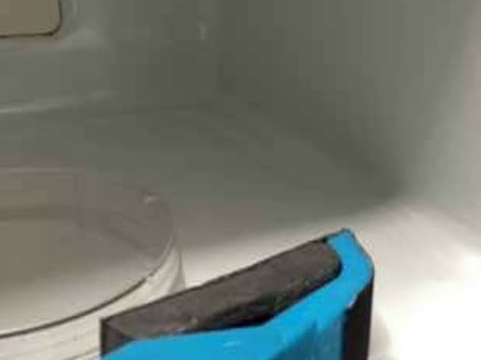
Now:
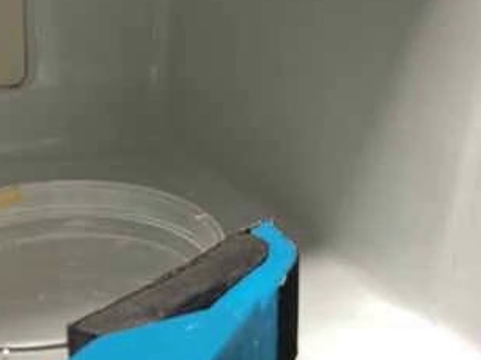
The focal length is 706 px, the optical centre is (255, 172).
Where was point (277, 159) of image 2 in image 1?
[344, 98]
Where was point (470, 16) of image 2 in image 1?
out of view
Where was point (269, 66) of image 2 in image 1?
out of view
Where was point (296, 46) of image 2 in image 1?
out of view
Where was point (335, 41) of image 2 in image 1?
out of view
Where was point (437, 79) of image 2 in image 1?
out of view
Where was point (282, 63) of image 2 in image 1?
out of view
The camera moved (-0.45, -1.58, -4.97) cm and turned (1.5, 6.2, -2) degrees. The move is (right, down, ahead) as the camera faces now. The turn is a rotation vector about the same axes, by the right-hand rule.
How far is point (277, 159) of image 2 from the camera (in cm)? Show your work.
In image 1: (344, 98)
Lens distortion: small
With the camera's turn undone = (344, 98) rotated by (-1.5, -6.2, 2) degrees = (269, 119)
Shift in y = 119 - 159 = -40 px
Pixels from centre = 119 - 172 = -53 px
Depth = (focal length * move down - pixels from centre * move ahead) / shift = (706 * (-1.58) - (-53) * (-4.97)) / (-40) = (-1115.48 - 263.41) / (-40) = -1378.89 / (-40) = 34.5 cm
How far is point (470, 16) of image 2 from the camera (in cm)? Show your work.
In image 1: out of view, so can't triangulate
Depth by eye ~ 22.7 cm
